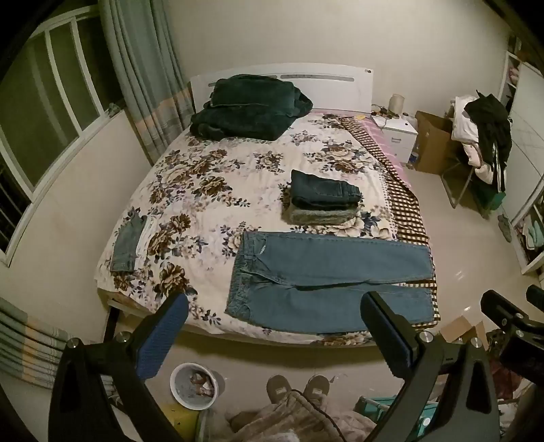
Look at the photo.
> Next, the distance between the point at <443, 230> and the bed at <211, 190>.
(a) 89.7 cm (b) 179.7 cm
b
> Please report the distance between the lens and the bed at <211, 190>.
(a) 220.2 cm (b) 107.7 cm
b
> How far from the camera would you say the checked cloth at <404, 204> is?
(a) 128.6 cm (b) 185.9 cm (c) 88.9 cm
c
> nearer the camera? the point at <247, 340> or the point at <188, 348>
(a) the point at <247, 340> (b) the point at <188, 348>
a
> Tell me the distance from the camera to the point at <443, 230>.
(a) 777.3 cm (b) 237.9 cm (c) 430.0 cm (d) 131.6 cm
d
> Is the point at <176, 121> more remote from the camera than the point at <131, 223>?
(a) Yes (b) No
a
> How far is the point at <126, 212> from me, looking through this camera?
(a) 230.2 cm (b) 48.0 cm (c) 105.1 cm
c
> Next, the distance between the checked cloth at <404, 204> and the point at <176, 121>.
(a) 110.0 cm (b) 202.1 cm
b
